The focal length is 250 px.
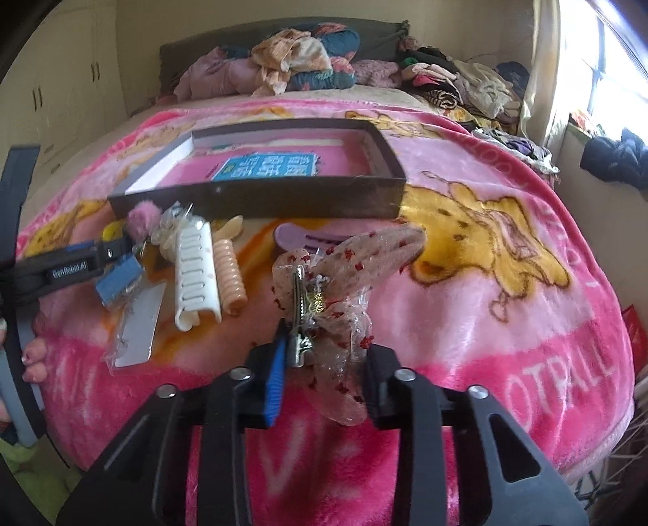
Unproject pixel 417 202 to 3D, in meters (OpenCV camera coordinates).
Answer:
(0.097, -0.065, 0.235)

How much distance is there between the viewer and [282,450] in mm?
100

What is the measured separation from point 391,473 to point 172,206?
0.24m

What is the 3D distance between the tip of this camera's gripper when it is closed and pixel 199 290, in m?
0.08

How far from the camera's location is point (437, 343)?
125 millimetres

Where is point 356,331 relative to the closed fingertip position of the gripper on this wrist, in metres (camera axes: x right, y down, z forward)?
(0.013, -0.008, -0.026)

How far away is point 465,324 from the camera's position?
131 mm

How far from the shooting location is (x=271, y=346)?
0.10m

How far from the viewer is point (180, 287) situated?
131mm

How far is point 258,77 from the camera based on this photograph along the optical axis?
93.1cm

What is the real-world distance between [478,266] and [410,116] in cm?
58.0

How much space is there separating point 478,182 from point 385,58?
71.51 inches

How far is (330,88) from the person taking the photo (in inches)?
39.67

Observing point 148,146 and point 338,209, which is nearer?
point 338,209

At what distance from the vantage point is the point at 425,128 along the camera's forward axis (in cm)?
47.8

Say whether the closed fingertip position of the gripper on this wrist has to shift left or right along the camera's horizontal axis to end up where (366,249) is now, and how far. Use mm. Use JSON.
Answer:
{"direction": "right", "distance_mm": 21}

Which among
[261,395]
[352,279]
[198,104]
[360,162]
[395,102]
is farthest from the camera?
[198,104]

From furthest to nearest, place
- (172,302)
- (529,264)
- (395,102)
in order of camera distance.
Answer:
(395,102)
(529,264)
(172,302)

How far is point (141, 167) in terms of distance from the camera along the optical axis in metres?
0.24

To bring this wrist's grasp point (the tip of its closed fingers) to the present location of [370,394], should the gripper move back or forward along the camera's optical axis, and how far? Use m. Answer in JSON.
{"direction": "back", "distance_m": 0.054}

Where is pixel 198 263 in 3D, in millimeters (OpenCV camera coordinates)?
(-78, -1, 143)

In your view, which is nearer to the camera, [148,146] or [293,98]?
[148,146]

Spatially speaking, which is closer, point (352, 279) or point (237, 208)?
point (352, 279)

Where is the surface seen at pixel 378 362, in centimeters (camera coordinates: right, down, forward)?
(2.1, 3.6, 8.7)

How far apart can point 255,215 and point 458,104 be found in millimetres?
1652

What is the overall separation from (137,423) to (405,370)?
90 millimetres

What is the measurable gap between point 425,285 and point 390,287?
25mm
